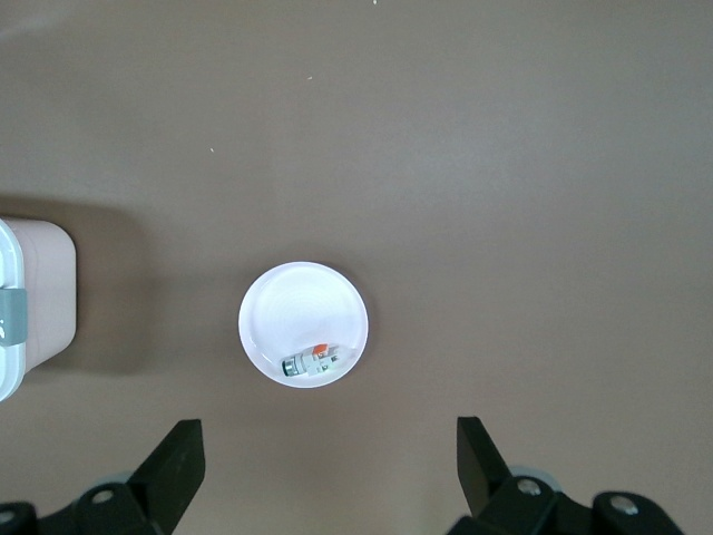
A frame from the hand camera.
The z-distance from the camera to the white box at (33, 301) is 51.9 cm.
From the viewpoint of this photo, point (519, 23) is 56.3 cm away.
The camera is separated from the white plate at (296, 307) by 62.2 cm.
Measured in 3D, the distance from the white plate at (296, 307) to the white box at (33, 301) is 32.3 cm.
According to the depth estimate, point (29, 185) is 61.6 cm from the camera.
